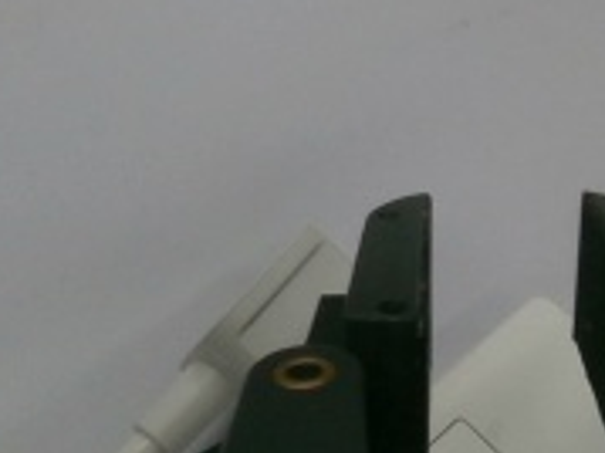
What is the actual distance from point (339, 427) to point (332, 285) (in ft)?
0.299

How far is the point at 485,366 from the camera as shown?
0.482ft

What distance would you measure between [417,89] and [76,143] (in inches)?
4.12

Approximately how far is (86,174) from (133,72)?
43 mm

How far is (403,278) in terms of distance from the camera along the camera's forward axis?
84 mm

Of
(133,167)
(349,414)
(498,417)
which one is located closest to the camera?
(349,414)

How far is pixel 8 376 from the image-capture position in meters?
0.188

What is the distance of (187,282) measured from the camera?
198mm

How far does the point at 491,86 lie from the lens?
0.752 ft

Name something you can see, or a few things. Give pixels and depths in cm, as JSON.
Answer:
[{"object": "white plug", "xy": [258, 312], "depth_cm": 14.8}]

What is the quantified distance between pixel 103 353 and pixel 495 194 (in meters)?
0.110

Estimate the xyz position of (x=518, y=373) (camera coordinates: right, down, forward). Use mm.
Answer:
(44, 30, 145)

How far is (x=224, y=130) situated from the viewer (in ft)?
0.753

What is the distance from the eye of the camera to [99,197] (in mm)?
219

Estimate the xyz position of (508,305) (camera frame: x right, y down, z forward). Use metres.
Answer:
(0.052, 0.020, 0.181)

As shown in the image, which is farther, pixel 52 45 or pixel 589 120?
pixel 52 45

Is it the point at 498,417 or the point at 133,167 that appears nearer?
the point at 498,417

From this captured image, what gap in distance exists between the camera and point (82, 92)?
24.6 centimetres
